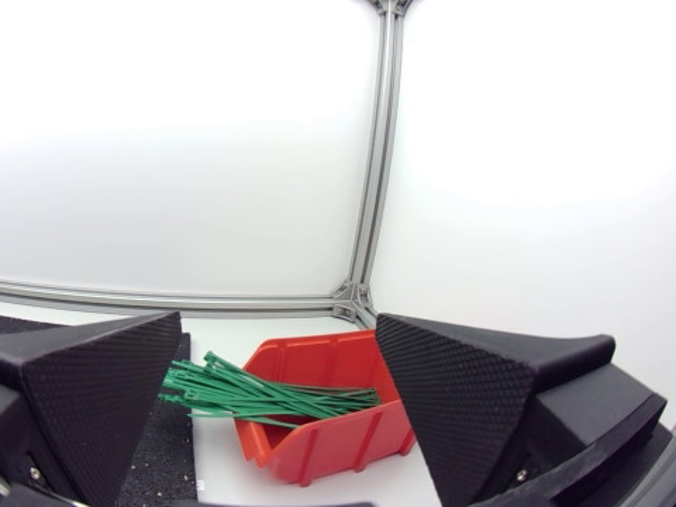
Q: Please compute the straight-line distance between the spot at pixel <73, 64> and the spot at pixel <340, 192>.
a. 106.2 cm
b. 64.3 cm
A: b.
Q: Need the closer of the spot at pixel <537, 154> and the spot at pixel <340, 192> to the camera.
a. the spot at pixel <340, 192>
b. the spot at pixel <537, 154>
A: b.
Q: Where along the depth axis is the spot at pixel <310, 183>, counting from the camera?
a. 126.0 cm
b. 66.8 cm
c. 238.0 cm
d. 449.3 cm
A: b.
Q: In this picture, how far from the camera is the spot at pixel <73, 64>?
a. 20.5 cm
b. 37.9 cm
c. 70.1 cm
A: b.
